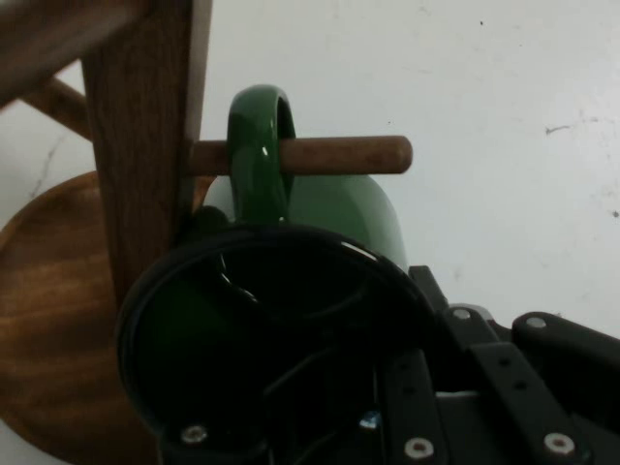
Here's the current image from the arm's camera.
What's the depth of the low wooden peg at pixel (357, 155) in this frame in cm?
14.1
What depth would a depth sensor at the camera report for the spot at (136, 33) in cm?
10.3
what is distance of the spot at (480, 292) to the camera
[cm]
32.8
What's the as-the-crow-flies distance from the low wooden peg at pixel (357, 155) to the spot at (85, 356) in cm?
15.8
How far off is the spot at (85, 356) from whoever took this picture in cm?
23.9
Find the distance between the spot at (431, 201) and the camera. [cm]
35.1
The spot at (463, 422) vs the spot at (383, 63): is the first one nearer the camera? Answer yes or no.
yes
